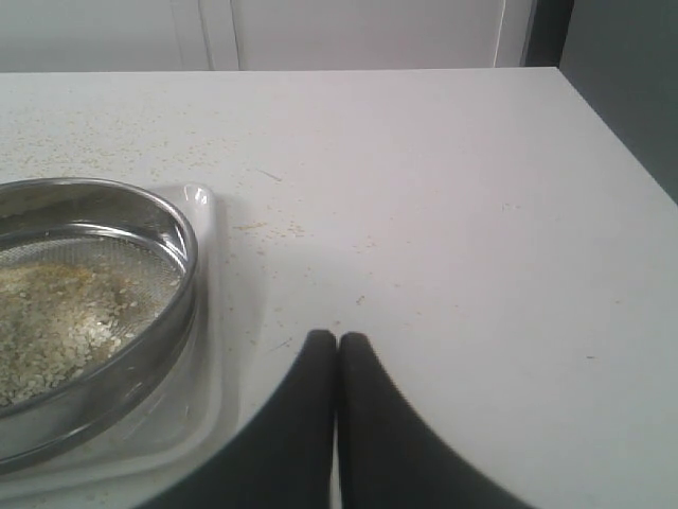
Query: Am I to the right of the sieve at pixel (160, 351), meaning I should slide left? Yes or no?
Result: Yes
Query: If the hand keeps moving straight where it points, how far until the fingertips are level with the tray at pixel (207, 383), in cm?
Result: 15.8cm
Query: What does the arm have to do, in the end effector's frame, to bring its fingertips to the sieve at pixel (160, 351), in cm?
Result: 9.6cm left, 9.2cm down, 15.0cm forward
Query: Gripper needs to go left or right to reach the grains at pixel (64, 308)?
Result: Left
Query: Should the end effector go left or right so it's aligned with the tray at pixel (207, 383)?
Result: Left
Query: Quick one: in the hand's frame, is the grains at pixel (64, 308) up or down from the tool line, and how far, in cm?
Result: 9.1cm down
